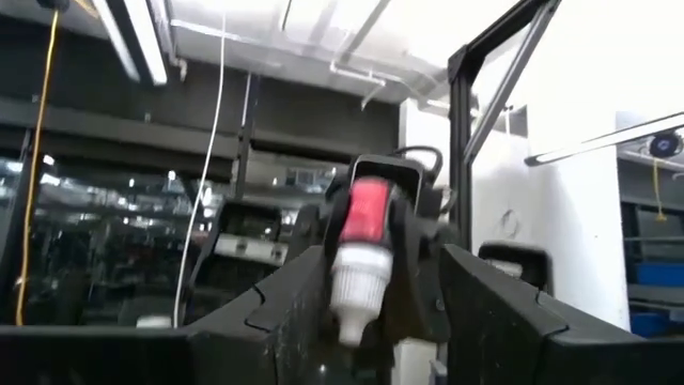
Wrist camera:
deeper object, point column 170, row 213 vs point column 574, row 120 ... point column 170, row 213
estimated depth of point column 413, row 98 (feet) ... 10.3
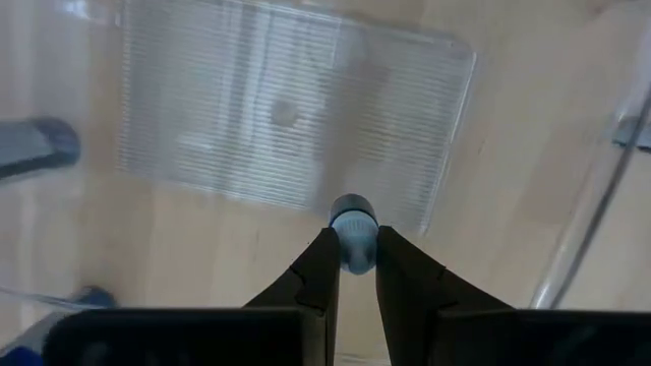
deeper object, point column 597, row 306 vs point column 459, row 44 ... point column 597, row 306
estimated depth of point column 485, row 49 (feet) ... 0.6
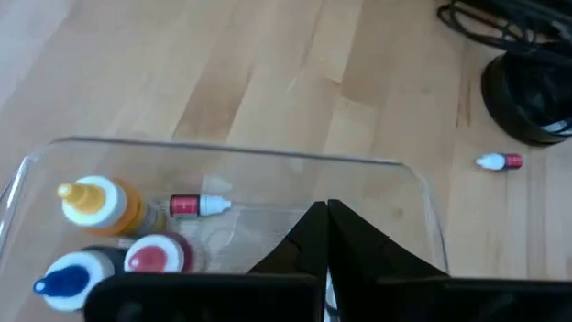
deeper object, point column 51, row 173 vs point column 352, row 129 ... point column 352, row 129
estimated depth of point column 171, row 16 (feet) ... 1.1
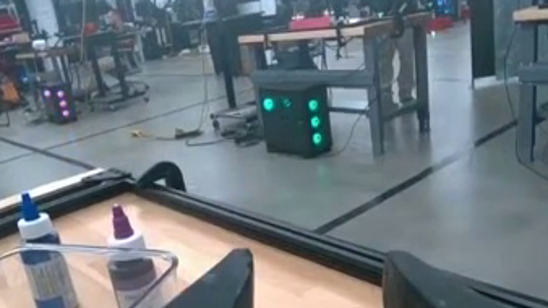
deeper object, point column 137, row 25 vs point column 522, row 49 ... point column 137, row 25
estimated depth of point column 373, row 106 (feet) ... 11.2
